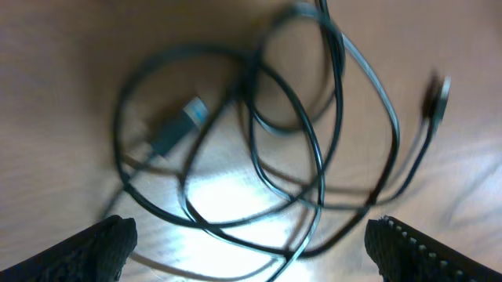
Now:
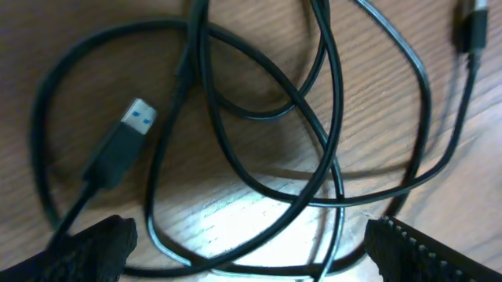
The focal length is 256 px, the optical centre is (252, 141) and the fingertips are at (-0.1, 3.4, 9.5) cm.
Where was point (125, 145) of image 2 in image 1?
[181, 127]
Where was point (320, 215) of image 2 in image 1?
[302, 211]
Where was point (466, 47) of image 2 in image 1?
[429, 115]
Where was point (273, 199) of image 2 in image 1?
[272, 192]
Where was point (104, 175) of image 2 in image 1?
[162, 147]
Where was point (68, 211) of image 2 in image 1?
[131, 170]
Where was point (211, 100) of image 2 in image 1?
[248, 112]
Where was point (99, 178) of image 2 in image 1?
[158, 147]
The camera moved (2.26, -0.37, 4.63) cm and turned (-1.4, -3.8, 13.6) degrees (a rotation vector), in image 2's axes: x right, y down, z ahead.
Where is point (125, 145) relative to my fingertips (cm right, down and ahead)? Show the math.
Same point in image 1: (181, 127)
Lens distortion: small
Without the rotation = (181, 127) rotated by (1.4, 3.8, -13.6) degrees = (197, 136)
Disparity in x = 197 - 125 = 72 px
Pixels from centre = 197 - 252 = -55 px
Depth = (focal length * move right - pixels from centre * move ahead) / disparity = (256 * 2.26 - (-55) * 4.63) / 72 = (578.56 - (-254.65)) / 72 = 833.21 / 72 = 11.6 cm
Right of the camera = (x - centre x) * depth / focal length = (125 - 252) * 11.6 / 256 = -5.8 cm
Down from the camera = (y - centre y) * depth / focal length = (145 - 141) * 11.6 / 256 = 0.2 cm
Offset = (right, down, depth) - fingertips = (-5.8, 0.2, 11.6) - (-0.1, 3.4, 9.5) = (-5.7, -3.2, 2.1) cm
Is that point where the fingertips would close? no
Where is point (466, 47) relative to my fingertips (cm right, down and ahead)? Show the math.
Same point in image 1: (429, 115)
Lens distortion: small
Without the rotation = (429, 115) rotated by (1.4, 3.8, -13.6) degrees = (443, 62)
Disparity in x = 443 - 466 = -23 px
Pixels from centre = 443 - 252 = 191 px
Depth = (focal length * move right - pixels from centre * move ahead) / disparity = (256 * 2.26 - 191 * 4.63) / (-23) = (578.56 - 884.33) / (-23) = -305.77 / (-23) = 13.3 cm
Right of the camera ~ 11.3 cm
Down from the camera ~ -5.0 cm
Offset = (right, down, depth) - fingertips = (11.3, -5.0, 13.3) - (-0.1, 3.4, 9.5) = (11.4, -8.4, 3.8) cm
Is that point where the fingertips would close? no
